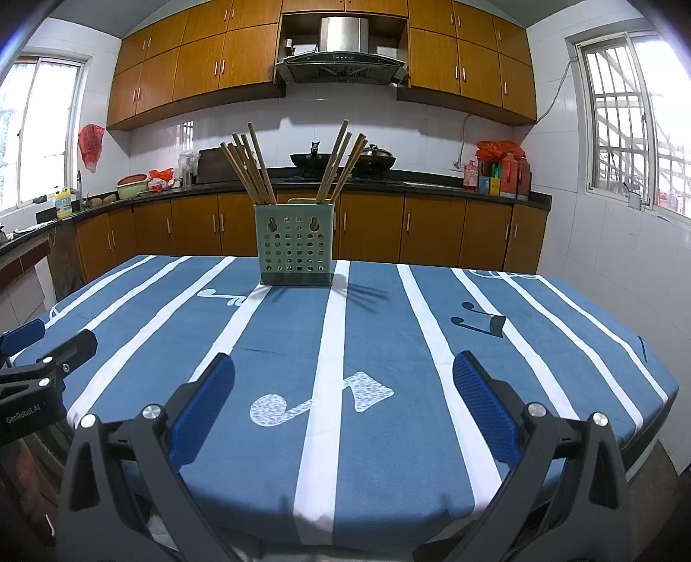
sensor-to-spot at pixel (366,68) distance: 1.4 m.
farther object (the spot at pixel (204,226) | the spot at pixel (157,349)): The spot at pixel (204,226).
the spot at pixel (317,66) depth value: 1.4 m.
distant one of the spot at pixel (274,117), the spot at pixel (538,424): The spot at pixel (274,117).
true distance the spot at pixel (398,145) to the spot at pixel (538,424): 2.2 m.
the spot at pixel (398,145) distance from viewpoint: 1.9 m.
